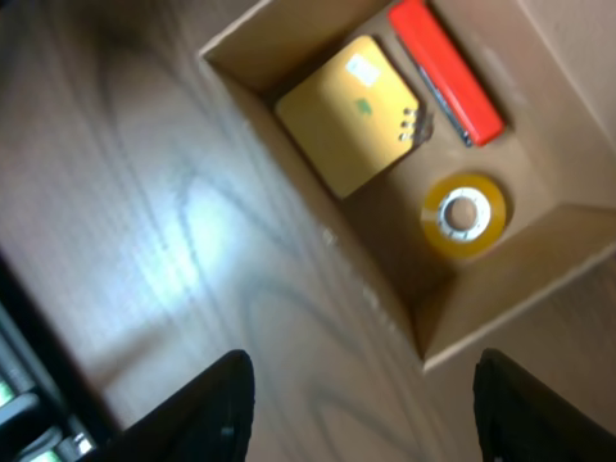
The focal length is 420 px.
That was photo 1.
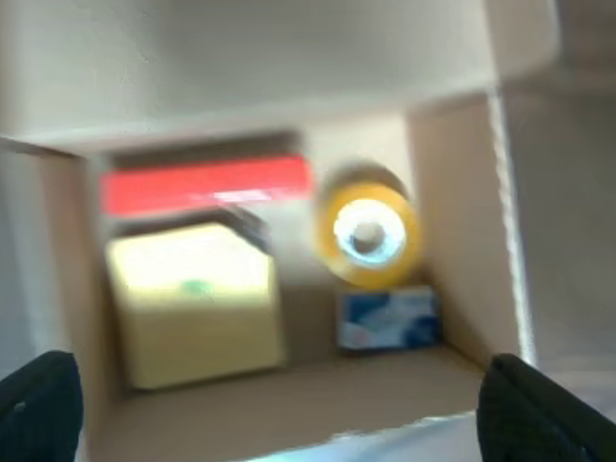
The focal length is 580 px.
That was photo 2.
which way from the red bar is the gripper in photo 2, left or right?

right

